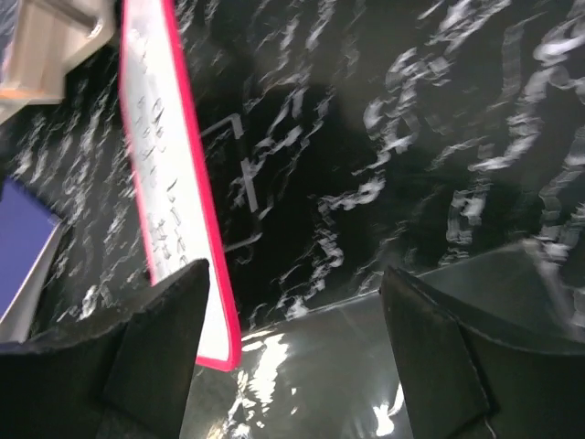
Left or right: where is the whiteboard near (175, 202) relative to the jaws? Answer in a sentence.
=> Compared with the jaws, the whiteboard near (175, 202) is off to the left.
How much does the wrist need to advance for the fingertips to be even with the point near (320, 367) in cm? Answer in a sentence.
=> Moving straight along its axis, the tool tip reaches the level of the point near (320, 367) after 3.6 cm.
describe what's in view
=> A gripper's two black fingers over a black marble-look surface with white veins, with a white panel edged in pinkish red, a blue item at the left edge and a beige item in the top-left corner.
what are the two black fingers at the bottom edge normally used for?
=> They're gripper fingers, used for grasping and holding objects.
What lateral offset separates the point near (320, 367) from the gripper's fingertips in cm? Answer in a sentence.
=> The sideways correction needed to align the end effector with the point near (320, 367) is 2.5 cm to the right.
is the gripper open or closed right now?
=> Open, nothing between the fingertips
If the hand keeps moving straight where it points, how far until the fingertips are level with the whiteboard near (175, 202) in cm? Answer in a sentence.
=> Measured along the approach axis, the fingertips are short of the whiteboard near (175, 202) by 10.2 cm.
